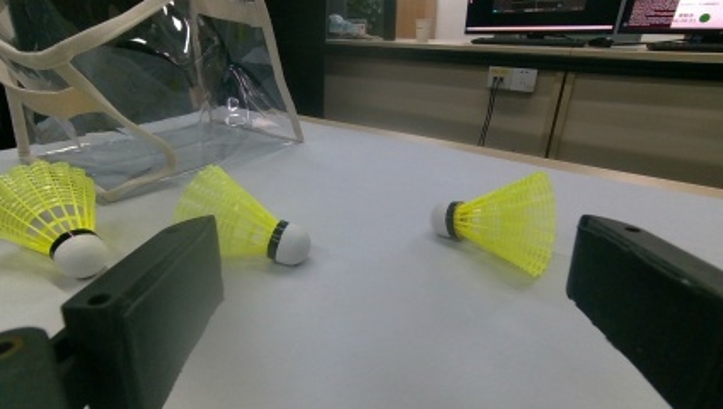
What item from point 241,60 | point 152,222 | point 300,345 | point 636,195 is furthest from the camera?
point 241,60

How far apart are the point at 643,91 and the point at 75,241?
1.47 meters

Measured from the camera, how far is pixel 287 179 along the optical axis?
380mm

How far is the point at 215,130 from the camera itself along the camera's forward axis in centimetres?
40.8

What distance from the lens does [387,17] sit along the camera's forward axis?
1697 millimetres

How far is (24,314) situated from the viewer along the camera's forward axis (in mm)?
202

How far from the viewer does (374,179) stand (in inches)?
14.95

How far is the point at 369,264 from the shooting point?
0.806ft

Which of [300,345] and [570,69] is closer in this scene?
[300,345]

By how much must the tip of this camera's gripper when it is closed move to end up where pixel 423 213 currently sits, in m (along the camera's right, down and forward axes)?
(0.044, 0.002, 0.201)

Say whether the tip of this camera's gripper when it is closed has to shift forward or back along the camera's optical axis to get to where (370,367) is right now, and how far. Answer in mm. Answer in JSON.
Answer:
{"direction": "forward", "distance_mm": 59}

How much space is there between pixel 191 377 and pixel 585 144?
1453 millimetres

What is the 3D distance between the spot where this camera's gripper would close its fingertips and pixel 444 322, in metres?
0.11

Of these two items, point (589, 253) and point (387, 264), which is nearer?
point (589, 253)

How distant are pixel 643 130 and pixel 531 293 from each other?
4.285ft

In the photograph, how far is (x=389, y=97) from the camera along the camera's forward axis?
64.66 inches

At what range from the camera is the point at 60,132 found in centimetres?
42.3

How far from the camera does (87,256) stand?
22.3cm

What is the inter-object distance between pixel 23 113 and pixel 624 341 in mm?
553

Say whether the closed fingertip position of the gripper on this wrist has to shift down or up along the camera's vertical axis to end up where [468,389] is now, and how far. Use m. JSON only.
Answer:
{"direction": "down", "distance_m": 0.075}

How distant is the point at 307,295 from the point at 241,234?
5.7cm

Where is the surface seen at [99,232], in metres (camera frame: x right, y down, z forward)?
(-0.200, 0.022, 0.281)

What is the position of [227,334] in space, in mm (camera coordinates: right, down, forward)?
(-69, 67, 190)

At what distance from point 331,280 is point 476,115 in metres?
1.38

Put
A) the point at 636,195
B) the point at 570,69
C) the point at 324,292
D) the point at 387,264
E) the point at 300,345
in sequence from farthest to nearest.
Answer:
the point at 570,69 > the point at 636,195 > the point at 387,264 > the point at 324,292 > the point at 300,345

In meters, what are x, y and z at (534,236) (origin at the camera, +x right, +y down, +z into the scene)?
(0.107, 0.020, 0.227)
